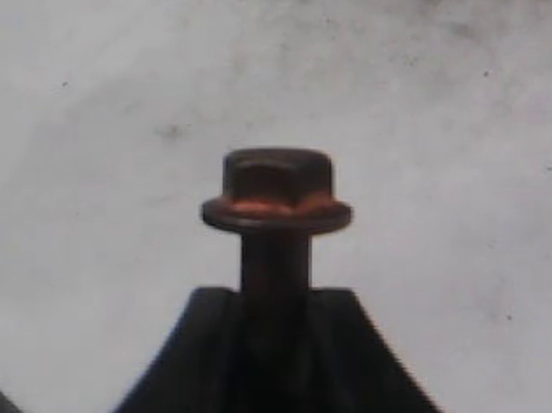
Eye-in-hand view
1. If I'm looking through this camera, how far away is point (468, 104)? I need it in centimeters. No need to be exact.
approx. 35cm
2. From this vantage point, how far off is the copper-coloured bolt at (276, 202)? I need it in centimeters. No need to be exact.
approx. 11cm
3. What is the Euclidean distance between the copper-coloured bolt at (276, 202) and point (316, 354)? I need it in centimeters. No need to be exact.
approx. 2cm
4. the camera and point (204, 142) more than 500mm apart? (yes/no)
no
